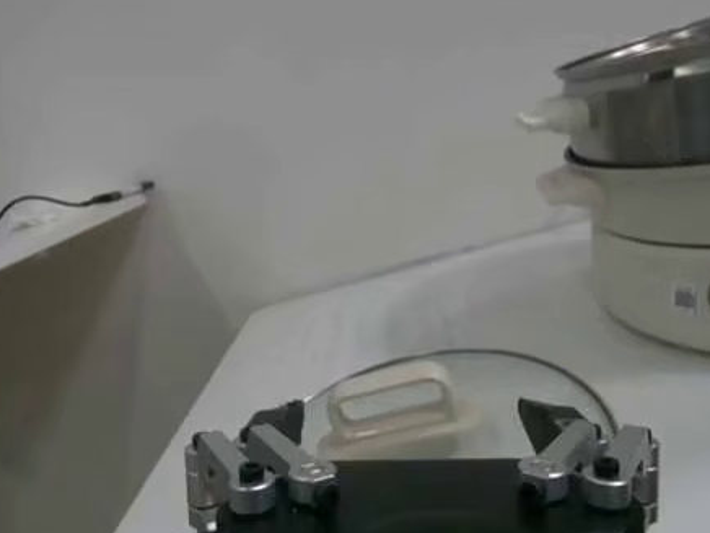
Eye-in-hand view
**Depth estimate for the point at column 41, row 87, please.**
About 29.8 inches.

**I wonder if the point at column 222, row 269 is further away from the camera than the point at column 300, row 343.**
Yes.

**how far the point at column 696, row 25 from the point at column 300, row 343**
About 20.6 inches.

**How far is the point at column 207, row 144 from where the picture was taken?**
About 29.7 inches.

